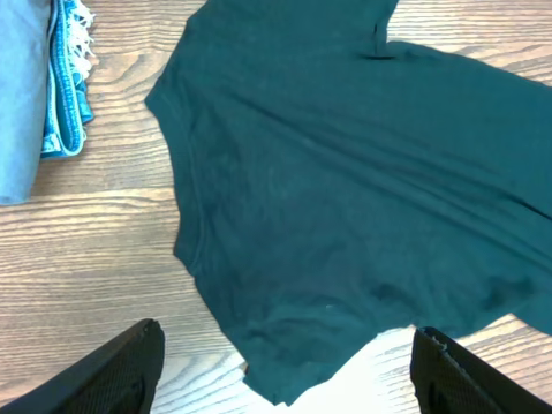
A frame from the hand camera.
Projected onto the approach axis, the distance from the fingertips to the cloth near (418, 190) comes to 27.6 cm.
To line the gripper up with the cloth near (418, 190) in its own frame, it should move 12.9 cm right and 7.9 cm down.
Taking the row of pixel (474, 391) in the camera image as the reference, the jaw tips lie above it.
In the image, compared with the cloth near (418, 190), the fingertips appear lower.
